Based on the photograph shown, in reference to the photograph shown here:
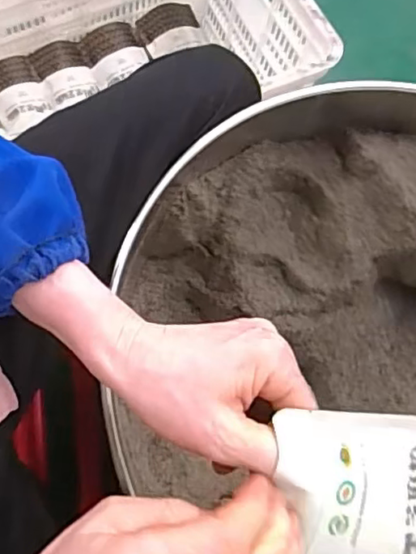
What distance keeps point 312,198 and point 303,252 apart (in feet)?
0.209

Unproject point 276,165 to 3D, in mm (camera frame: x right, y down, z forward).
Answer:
(73, -125, 645)

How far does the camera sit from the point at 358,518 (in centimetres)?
35.0

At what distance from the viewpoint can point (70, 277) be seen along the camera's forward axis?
338 millimetres

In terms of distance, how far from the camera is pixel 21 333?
0.724 metres

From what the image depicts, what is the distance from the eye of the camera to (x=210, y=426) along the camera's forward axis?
31.8 centimetres

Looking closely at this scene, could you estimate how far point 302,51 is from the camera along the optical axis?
2.884 feet

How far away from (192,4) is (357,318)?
784 millimetres

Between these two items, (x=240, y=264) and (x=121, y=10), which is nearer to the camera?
(x=240, y=264)

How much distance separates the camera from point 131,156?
1.699 feet

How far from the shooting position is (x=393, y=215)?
2.076 ft

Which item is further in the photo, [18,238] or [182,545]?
[18,238]

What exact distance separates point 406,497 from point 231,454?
0.377 feet

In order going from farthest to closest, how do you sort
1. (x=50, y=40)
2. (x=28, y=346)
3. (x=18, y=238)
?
(x=50, y=40)
(x=28, y=346)
(x=18, y=238)

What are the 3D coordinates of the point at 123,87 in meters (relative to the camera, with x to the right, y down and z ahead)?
(-0.081, -0.183, 0.537)

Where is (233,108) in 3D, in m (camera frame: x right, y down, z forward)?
(0.024, -0.162, 0.548)

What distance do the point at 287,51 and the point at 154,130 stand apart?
19.09 inches

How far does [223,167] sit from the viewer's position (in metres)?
0.626

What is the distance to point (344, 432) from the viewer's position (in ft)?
1.139

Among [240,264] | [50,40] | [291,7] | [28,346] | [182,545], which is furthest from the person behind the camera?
[50,40]

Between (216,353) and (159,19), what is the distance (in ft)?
3.289

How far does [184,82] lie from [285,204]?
20.2 centimetres

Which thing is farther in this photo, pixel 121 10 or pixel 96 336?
pixel 121 10
